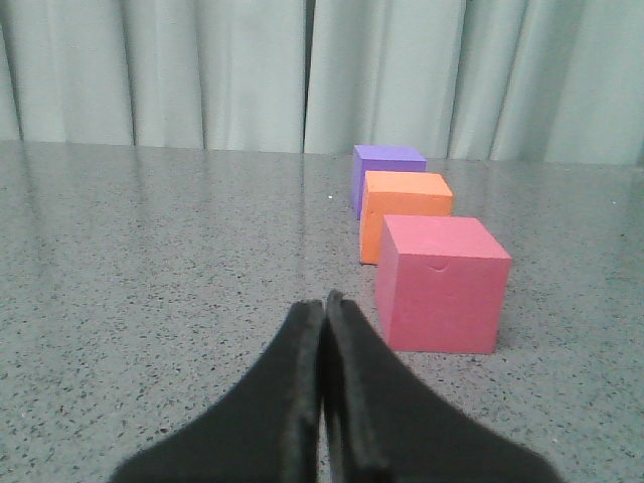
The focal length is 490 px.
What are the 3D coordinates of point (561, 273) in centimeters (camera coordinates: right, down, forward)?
(18.5, 4.0, 38.6)

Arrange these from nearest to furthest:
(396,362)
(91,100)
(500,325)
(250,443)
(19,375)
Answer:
1. (250,443)
2. (396,362)
3. (19,375)
4. (500,325)
5. (91,100)

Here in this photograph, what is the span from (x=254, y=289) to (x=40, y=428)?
150mm

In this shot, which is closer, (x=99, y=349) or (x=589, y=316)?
(x=99, y=349)

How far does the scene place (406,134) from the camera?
683mm

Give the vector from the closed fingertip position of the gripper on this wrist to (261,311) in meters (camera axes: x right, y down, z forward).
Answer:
(-0.038, 0.024, 0.197)

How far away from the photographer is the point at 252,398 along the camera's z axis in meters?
0.073

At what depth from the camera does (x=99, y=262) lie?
367 millimetres

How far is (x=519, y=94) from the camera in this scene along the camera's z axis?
2.203 feet

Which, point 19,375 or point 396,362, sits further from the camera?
point 19,375

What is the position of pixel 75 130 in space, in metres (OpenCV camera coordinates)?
(-0.333, -0.123, 0.676)

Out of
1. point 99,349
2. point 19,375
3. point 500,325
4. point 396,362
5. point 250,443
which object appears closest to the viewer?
point 250,443

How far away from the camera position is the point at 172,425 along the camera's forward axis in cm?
22.3

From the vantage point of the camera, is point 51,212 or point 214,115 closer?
point 51,212

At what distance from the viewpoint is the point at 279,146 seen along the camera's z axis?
0.700 m

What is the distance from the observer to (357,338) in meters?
0.095

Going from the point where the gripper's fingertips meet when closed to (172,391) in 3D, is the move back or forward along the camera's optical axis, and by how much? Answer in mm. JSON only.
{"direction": "forward", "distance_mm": 126}

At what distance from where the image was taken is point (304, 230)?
0.441m

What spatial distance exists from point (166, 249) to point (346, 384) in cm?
33.7

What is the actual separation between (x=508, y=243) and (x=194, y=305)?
27.6cm

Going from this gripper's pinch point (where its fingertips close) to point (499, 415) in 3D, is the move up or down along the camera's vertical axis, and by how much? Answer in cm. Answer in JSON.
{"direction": "down", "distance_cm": 5.9}

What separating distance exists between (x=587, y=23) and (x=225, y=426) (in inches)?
29.06

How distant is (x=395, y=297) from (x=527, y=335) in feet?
0.313

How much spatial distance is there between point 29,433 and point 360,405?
0.205 m

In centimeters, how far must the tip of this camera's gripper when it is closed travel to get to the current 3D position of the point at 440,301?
16.6

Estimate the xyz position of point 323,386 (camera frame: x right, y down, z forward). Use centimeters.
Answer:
(0.0, 3.3, 10.0)

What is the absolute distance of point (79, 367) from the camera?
0.256 meters
